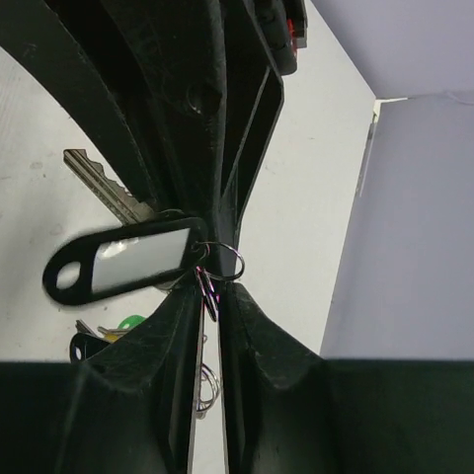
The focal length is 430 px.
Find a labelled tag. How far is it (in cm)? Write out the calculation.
Position in the image: (111, 262)
Edges: (43, 281), (205, 237)
Span in pixels = sqrt((205 - 43)**2 + (281 - 237)**2) = 168 px
Real span ~ 4.7 cm
Depth = focal length * real span / span in pixels = 430 * 4.7 / 168 = 12.0 cm
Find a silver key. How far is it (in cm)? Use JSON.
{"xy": [131, 211], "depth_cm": 13.3}
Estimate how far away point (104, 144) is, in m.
0.119
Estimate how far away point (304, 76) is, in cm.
67.0
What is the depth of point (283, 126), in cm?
63.7
